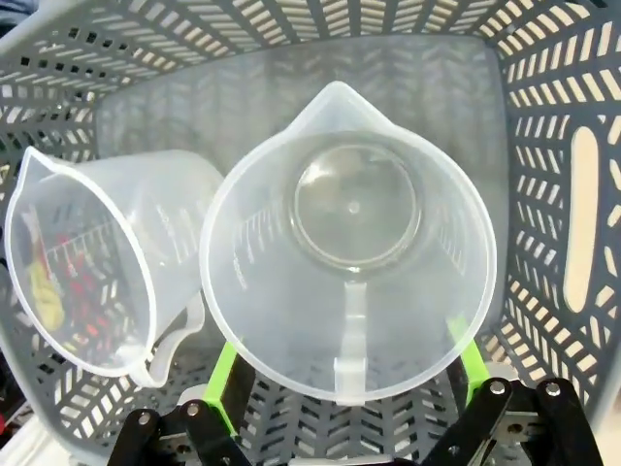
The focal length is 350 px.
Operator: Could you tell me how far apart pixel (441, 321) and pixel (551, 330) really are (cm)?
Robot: 8.3 cm
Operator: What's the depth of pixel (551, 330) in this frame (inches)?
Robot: 6.0 in
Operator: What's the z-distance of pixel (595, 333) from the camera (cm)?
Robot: 11.3 cm
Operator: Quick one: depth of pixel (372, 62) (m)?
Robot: 0.187 m
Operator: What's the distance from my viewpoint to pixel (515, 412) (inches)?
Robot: 3.2 in
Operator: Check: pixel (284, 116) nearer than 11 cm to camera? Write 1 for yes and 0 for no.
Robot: 0
